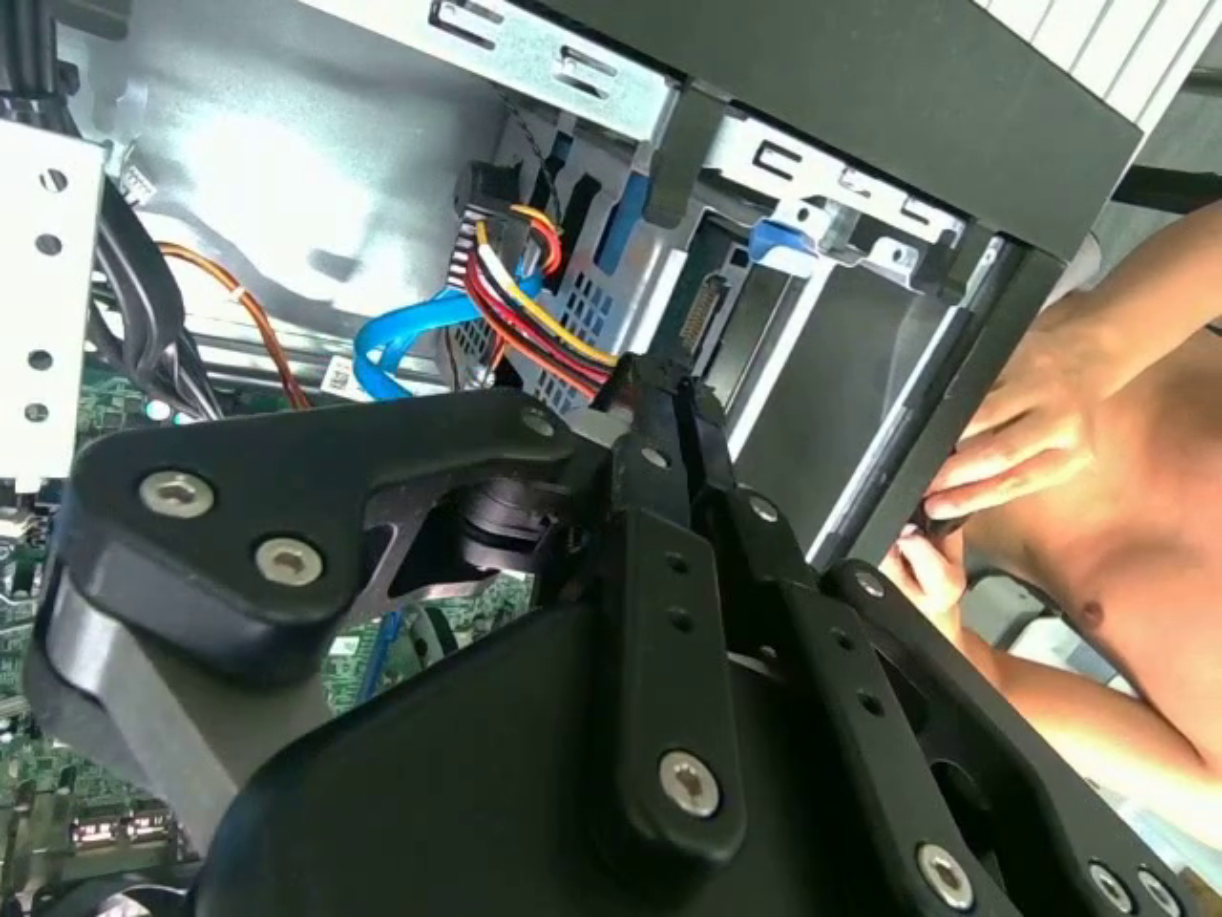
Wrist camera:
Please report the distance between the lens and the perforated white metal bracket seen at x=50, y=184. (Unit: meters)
0.114

